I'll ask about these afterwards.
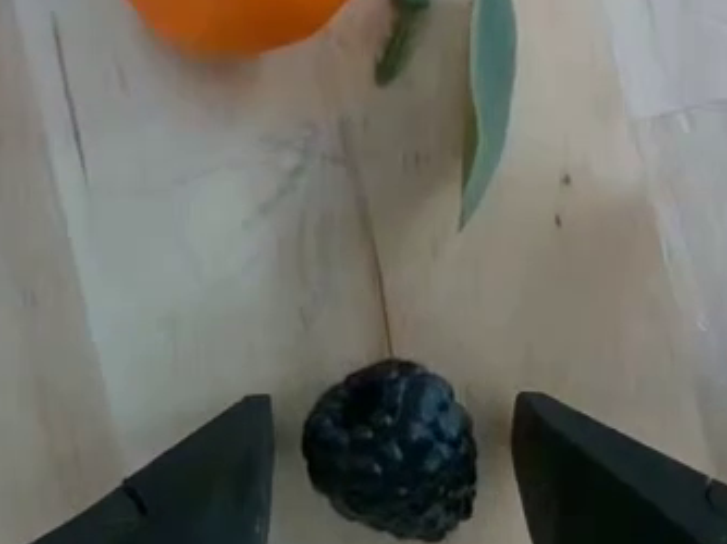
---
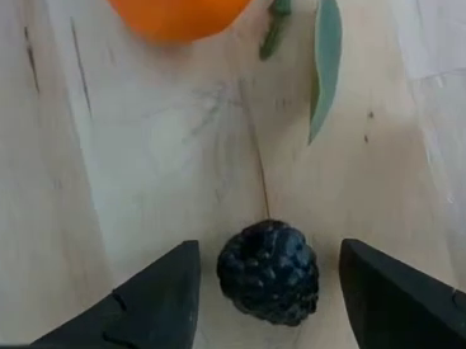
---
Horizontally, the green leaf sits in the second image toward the right.
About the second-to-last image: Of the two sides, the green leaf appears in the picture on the right.
